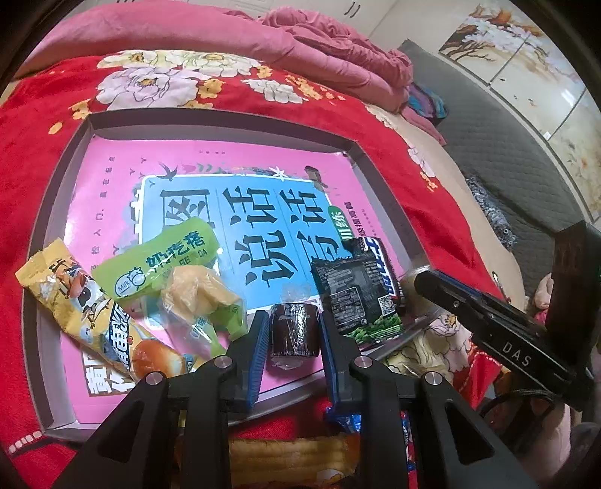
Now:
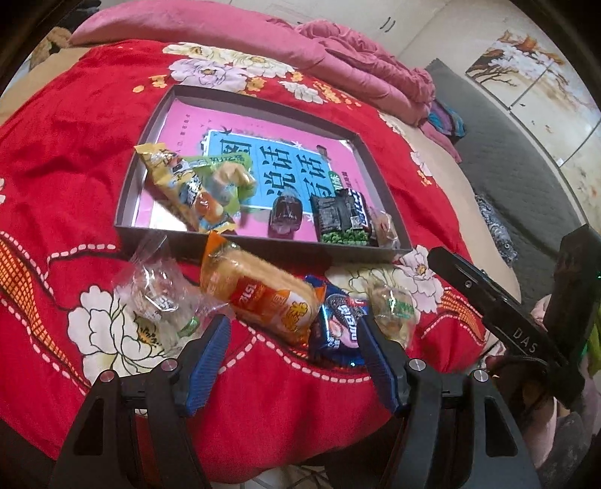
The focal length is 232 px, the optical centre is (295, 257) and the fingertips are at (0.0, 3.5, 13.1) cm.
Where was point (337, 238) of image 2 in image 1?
[362, 333]
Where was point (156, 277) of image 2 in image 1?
out of view
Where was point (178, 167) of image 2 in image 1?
[85, 294]
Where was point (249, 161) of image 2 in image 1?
[211, 237]
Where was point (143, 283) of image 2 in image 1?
out of view
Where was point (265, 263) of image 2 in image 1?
[272, 448]
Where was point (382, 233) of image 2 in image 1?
[415, 303]
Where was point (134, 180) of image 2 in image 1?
[41, 322]
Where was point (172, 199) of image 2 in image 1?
[97, 356]
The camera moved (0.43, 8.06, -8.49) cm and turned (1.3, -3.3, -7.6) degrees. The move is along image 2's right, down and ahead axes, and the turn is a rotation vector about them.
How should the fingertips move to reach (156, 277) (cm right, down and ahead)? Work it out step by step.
Match in image 1: out of view, so can't triangulate
Depth ≈ 12.0 cm
Right of the camera ≈ -8.3 cm
Down from the camera ≈ 1.1 cm
From the fingertips = (right, down, depth) − fingertips = (-8.3, 1.1, 12.0) − (0.0, 3.5, 13.1) = (-8.3, -2.4, -1.1) cm
Would closing now pinch that exact spot? no
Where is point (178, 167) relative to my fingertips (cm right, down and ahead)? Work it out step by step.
Match in image 1: (85, 294)
Lens distortion: too large to triangulate
Depth ≈ 16.5 cm
Right of the camera ≈ -9.8 cm
Down from the camera ≈ -7.5 cm
From the fingertips = (right, down, depth) − fingertips = (-9.8, -7.5, 16.5) − (0.0, 3.5, 13.1) = (-9.8, -11.0, 3.4) cm
Would closing now pinch that exact spot? no
